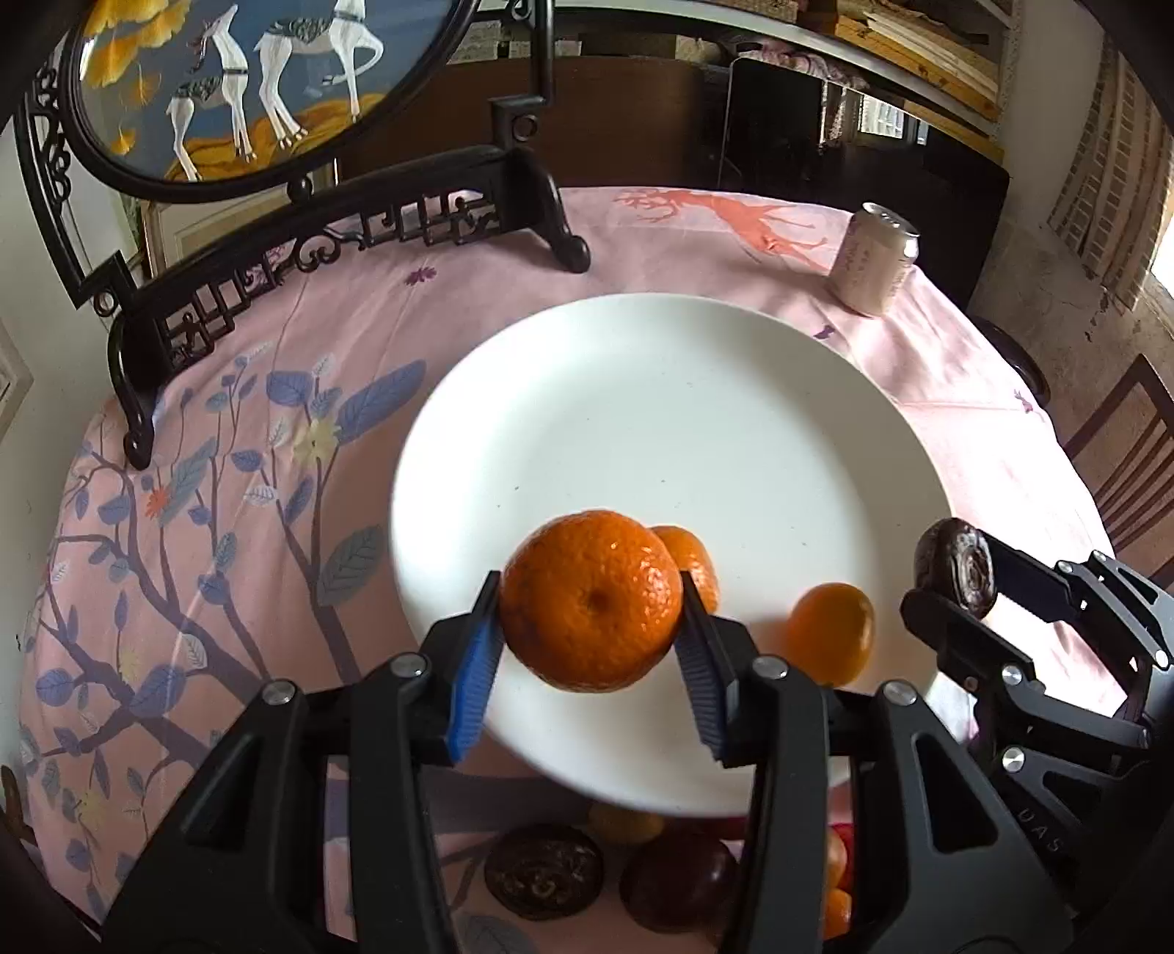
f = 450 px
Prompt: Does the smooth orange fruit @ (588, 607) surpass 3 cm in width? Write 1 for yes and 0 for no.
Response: 1

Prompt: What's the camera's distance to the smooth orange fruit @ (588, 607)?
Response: Close to 9.4 cm.

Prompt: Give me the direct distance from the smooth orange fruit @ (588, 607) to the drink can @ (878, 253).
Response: ~35.9 cm

